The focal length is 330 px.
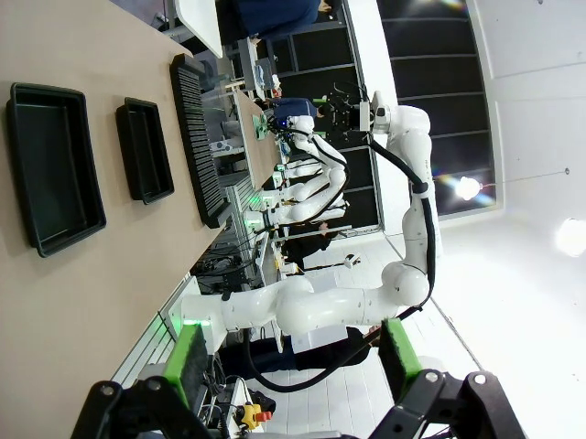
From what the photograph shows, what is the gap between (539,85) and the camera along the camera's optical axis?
3413 millimetres

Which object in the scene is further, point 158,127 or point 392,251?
point 392,251

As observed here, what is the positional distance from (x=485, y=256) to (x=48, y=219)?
5.04 m

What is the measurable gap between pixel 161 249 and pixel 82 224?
9.62 inches

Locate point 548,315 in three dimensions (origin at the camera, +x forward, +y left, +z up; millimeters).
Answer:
(2838, -2869, -1026)

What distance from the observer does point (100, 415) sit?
7.5 centimetres

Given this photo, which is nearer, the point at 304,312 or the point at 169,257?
the point at 169,257

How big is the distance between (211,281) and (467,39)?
220.51 inches

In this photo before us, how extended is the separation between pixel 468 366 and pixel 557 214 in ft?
8.83

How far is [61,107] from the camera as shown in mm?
341

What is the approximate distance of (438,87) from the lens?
4871 mm

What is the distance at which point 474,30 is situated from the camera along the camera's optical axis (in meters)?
4.40

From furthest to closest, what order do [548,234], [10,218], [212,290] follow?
[548,234]
[212,290]
[10,218]

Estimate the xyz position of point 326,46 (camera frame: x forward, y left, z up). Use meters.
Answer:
(4.944, -0.549, 2.964)

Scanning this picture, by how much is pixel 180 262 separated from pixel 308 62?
5195 millimetres

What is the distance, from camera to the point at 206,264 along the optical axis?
2326mm

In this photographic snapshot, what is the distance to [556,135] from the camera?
3.37 meters

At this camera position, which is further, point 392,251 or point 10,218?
point 392,251

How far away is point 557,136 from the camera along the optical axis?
11.015 feet

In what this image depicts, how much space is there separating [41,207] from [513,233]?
18.677ft

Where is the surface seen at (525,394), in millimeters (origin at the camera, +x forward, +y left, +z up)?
(2151, -2076, -1529)

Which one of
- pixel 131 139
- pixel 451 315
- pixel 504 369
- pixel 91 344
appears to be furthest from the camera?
pixel 451 315

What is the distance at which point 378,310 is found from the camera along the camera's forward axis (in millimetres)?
882
